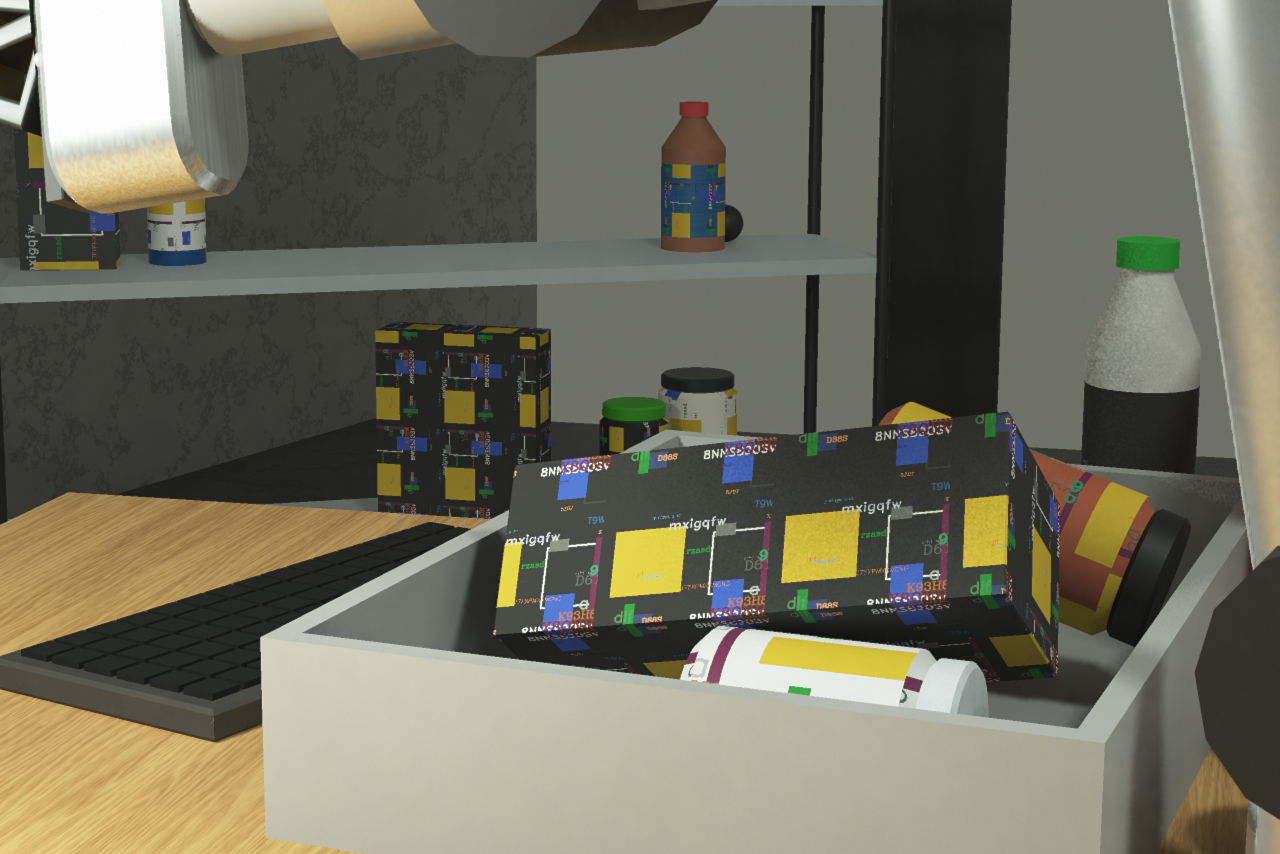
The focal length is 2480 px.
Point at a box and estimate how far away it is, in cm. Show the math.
Location: (789, 548)
Edge pixels: (505, 543), (1058, 547)
Span in the image = √((1058 - 505)² + (547 - 543)²) = 553 px
True span ≈ 21.7 cm
Depth = focal length × true span / span in the image = 2480 × 21.7 / 553 = 97.3 cm
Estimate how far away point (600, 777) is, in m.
0.837
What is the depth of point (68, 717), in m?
1.025
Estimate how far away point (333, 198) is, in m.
5.629
